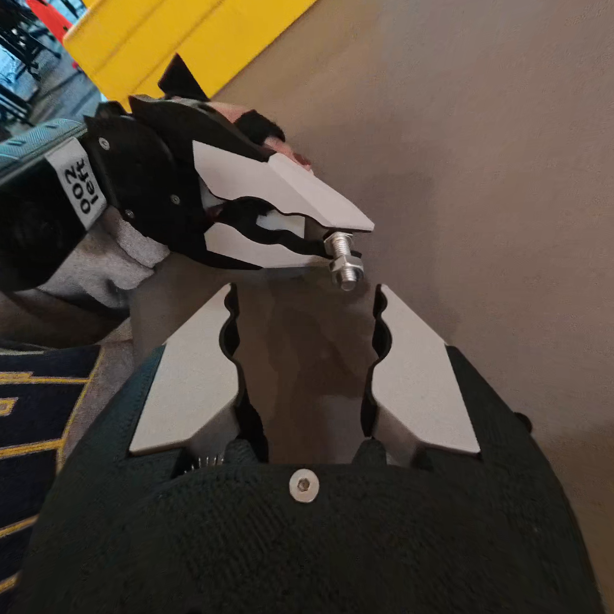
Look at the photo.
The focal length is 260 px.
Question: So how far away from us is pixel 606,455 in this picture?
Answer: About 10.7 centimetres.

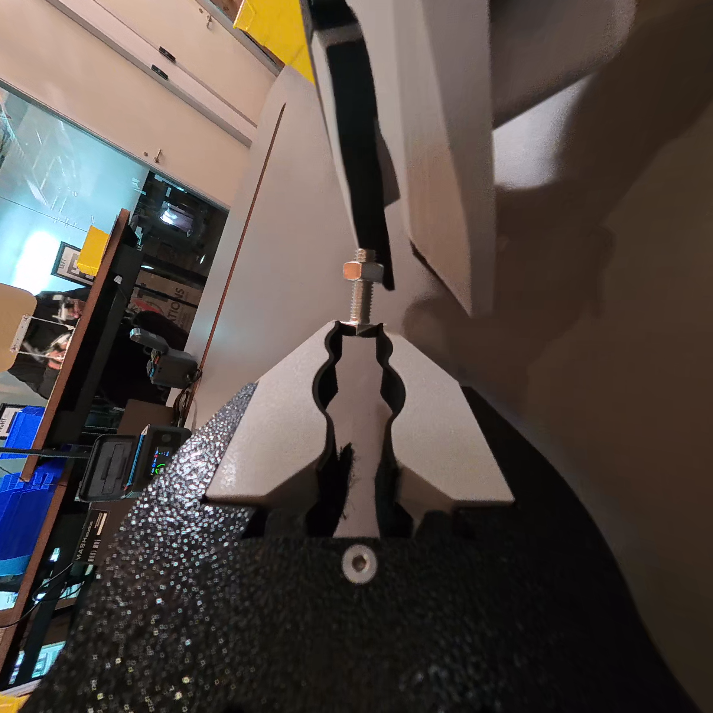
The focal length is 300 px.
Question: So how far away from us is the bolt seen at 359,299 in this picture?
Answer: About 12.8 centimetres.

